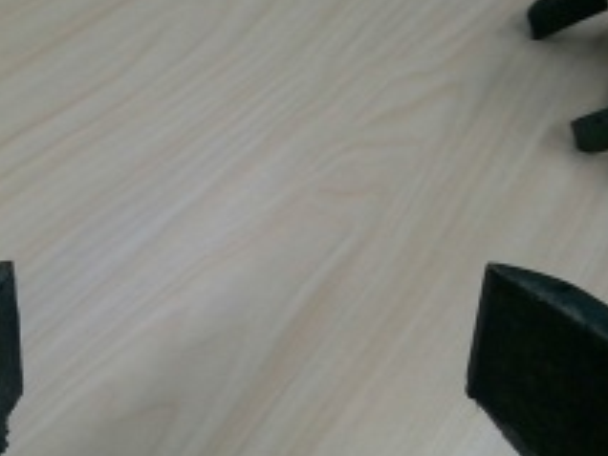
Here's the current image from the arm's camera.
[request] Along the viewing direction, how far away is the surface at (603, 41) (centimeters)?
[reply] 42.4 cm
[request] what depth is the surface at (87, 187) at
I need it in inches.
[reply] 10.2 in
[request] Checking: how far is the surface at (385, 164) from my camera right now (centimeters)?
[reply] 31.6 cm
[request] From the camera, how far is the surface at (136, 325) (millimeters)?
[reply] 231 mm
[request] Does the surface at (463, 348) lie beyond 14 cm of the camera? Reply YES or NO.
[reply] YES
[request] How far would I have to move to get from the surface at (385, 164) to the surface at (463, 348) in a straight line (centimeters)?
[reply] 9.7 cm
